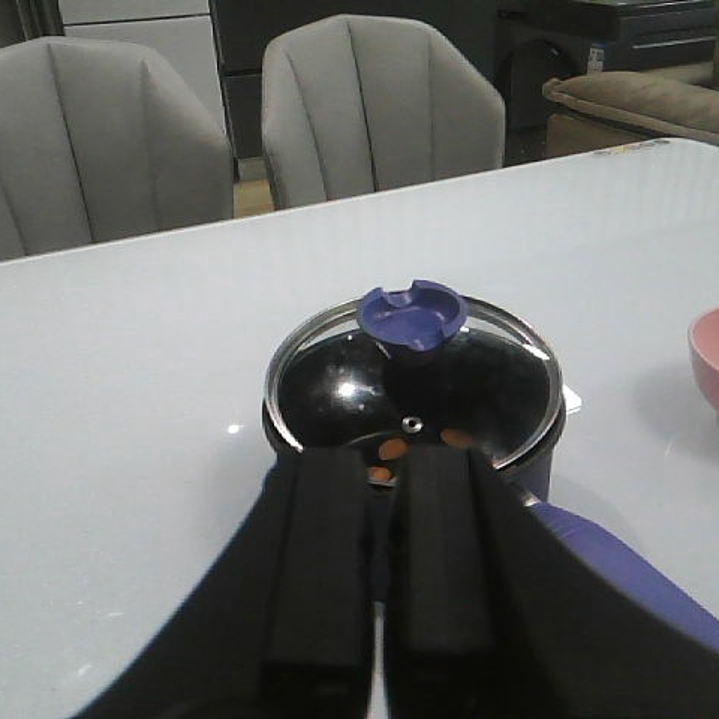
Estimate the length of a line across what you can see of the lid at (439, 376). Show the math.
Actual span ~ 16.9 cm
Edge pixels: (265, 395), (555, 364)
Span in pixels = sqrt((555 - 265)**2 + (395 - 364)**2) = 292 px
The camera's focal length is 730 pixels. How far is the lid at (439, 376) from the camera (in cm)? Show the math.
Distance from the camera = focal length * actual span / span in pixels = 730 * 16.9 / 292 = 42.2 cm
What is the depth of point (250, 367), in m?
0.615
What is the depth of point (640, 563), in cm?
29.5
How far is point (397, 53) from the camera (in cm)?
140.7
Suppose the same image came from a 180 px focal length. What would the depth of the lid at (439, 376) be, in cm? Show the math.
Distance from the camera = focal length * actual span / span in pixels = 180 * 16.9 / 292 = 10.4 cm
